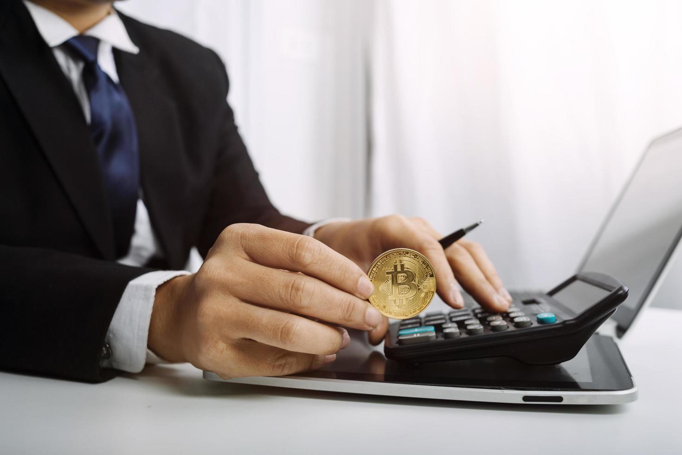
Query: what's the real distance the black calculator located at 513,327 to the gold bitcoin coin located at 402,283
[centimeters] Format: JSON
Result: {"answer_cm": 6.8}
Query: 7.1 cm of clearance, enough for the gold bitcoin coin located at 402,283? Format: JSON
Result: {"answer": true}
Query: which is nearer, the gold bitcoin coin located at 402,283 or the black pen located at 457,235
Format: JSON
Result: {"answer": "gold bitcoin coin"}
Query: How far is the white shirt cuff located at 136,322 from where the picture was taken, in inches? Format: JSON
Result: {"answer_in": 16.7}
